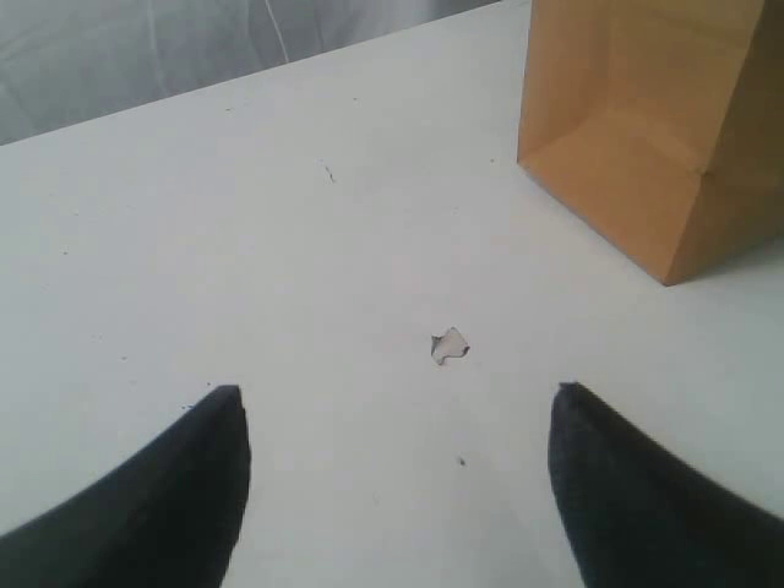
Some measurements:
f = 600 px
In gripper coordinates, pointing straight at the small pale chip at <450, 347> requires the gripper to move down.
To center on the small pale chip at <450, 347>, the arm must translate right.
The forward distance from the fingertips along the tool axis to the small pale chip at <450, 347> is 18.8 cm.
